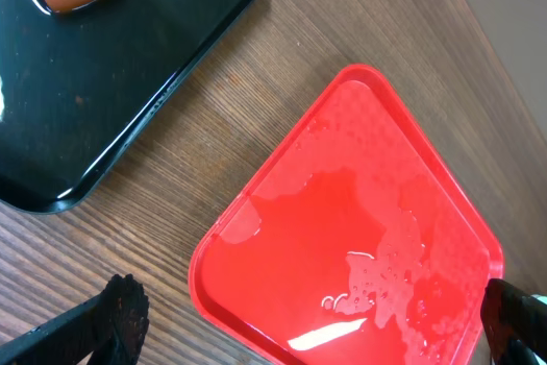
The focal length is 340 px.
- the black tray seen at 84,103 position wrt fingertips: left: 161 millimeters, then up: 16 millimeters, then forward: 164 millimeters
